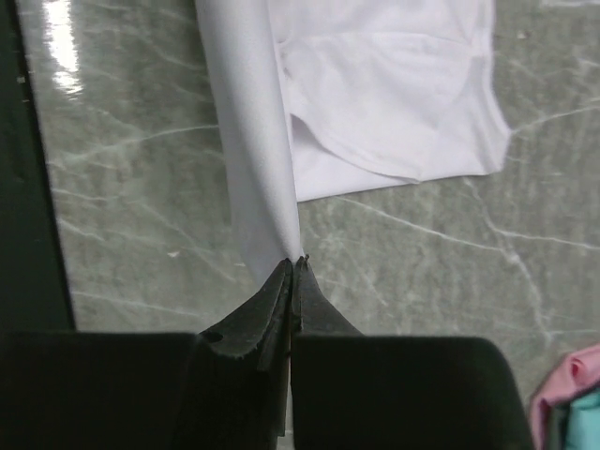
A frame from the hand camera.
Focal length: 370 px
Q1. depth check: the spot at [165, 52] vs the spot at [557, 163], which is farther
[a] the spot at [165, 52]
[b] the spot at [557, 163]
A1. [b] the spot at [557, 163]

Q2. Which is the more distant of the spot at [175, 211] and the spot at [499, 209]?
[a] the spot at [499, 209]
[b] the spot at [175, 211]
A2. [a] the spot at [499, 209]

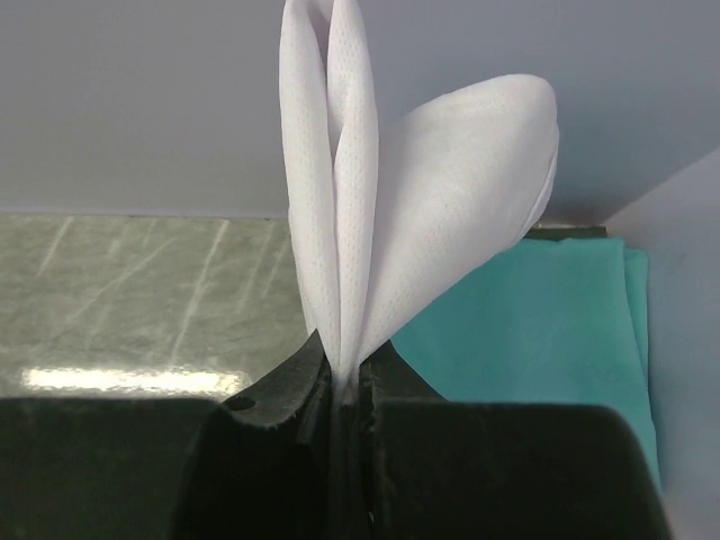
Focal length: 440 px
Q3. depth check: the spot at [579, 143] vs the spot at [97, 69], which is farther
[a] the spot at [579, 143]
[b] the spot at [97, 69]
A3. [a] the spot at [579, 143]

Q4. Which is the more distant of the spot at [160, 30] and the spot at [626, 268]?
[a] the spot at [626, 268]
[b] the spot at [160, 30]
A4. [a] the spot at [626, 268]

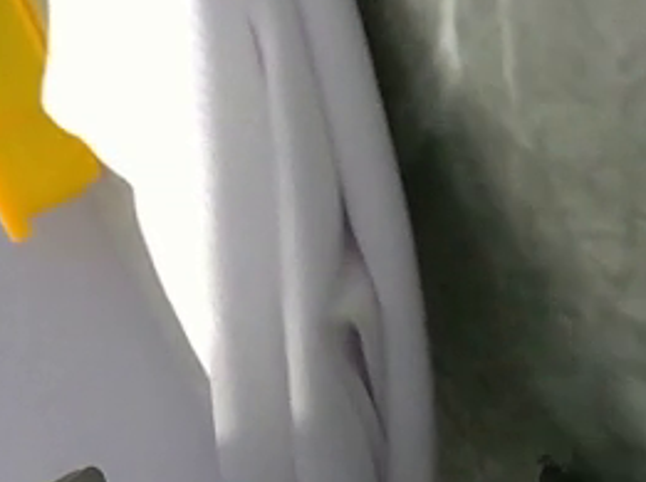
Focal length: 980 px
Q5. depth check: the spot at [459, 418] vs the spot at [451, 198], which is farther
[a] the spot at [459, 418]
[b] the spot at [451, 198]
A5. [a] the spot at [459, 418]

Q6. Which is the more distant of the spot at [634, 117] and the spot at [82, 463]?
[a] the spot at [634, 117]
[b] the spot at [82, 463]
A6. [b] the spot at [82, 463]

